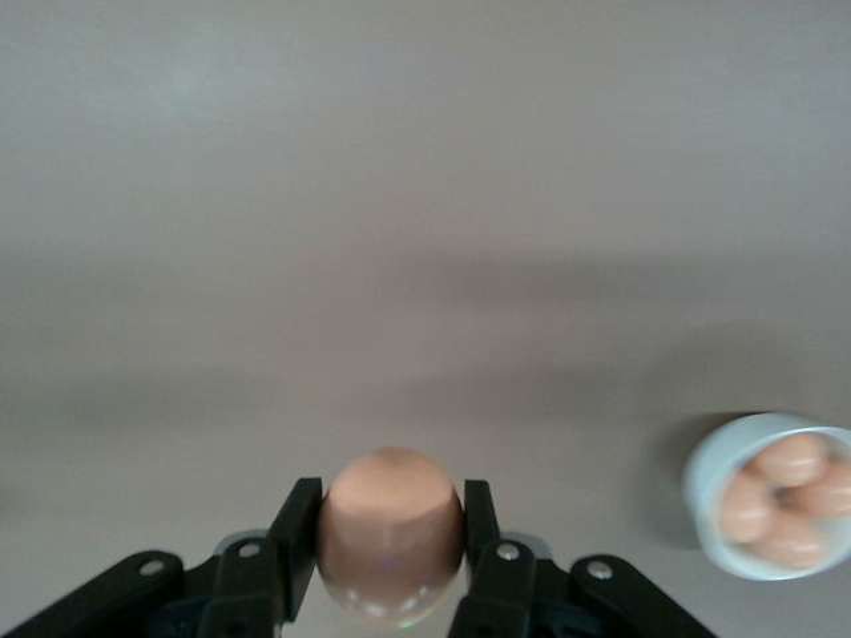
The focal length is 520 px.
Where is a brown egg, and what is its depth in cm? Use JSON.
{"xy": [793, 461], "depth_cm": 32.1}
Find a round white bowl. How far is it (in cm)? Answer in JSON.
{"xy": [728, 448], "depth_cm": 34.2}
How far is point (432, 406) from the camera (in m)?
0.355
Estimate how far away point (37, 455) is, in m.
0.354
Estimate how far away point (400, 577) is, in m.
0.126
